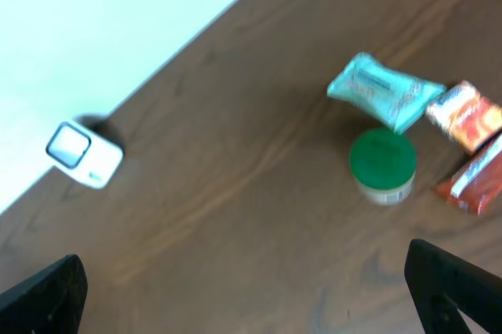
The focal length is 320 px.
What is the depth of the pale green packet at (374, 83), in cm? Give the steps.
True size ≈ 12.5 cm
Endpoints: (345, 68), (424, 111)
Size in pixels = √((424 - 345)² + (111 - 68)²) = 90 px
Distance = focal length · true size / size in pixels = 320 · 12.5 / 90 = 44.4 cm
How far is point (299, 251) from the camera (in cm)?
42.0
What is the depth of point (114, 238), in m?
0.565
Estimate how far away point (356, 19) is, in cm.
51.0
